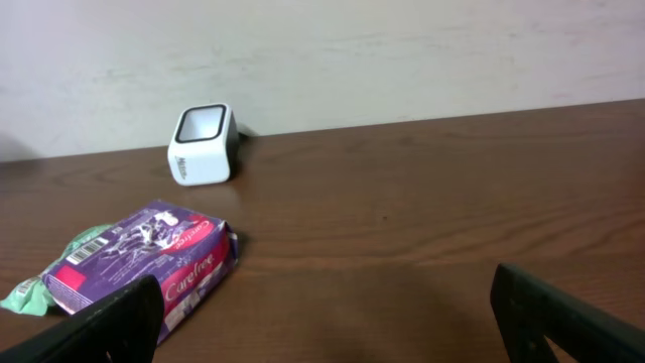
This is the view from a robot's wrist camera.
Under 10 cm from my fingertips to the green packet at (27, 300)? Answer yes or no.
=> no
